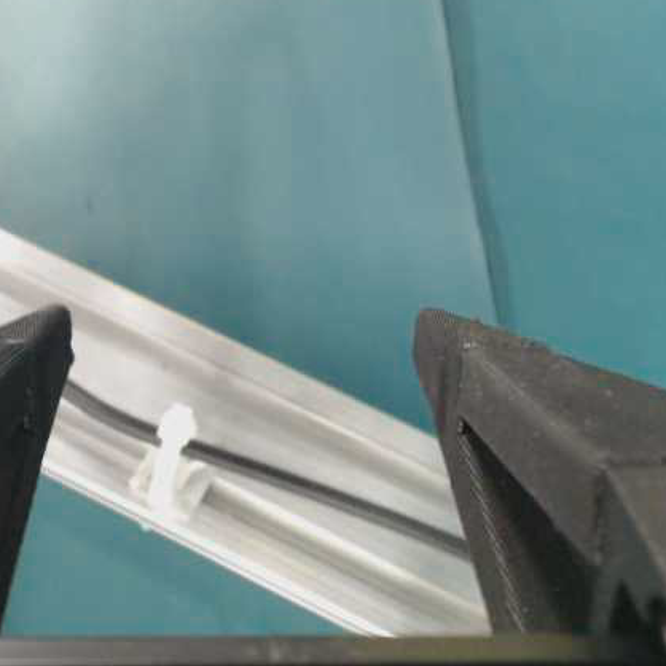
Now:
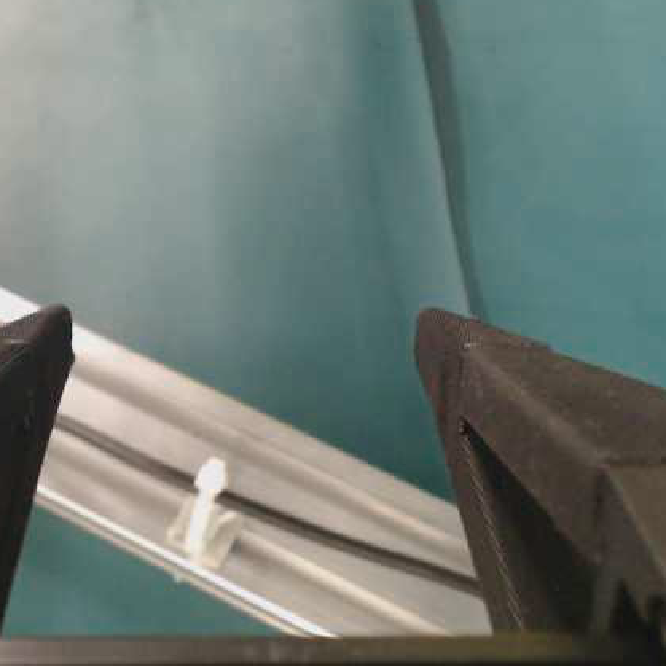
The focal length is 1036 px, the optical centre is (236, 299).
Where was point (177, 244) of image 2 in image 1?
[144, 147]
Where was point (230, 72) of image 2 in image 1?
out of view
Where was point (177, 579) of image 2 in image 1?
[144, 528]
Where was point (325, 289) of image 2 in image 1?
[311, 199]
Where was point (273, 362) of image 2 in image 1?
[251, 283]
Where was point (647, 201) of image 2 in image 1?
out of view
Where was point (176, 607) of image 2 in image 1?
[140, 560]
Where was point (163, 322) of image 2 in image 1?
[127, 237]
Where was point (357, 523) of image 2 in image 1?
[343, 468]
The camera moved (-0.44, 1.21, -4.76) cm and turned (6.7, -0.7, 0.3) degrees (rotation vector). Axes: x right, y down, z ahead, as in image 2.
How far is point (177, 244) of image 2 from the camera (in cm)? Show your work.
In image 1: (144, 147)
Lens distortion: small
With the camera's turn undone = (144, 147) rotated by (-6.7, 0.7, -0.3) degrees = (157, 270)
Disparity in y = 270 - 244 = 26 px
Pixels from centre = 270 - 299 = -29 px
Depth = (focal length * move down - pixels from centre * move ahead) / disparity = (1036 * 1.21 - (-29) * (-4.76)) / 26 = (1253.56 - 138.04) / 26 = 1115.52 / 26 = 42.9 cm
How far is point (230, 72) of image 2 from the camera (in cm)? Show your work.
In image 1: out of view, so can't triangulate
Depth by eye: about 46.3 cm
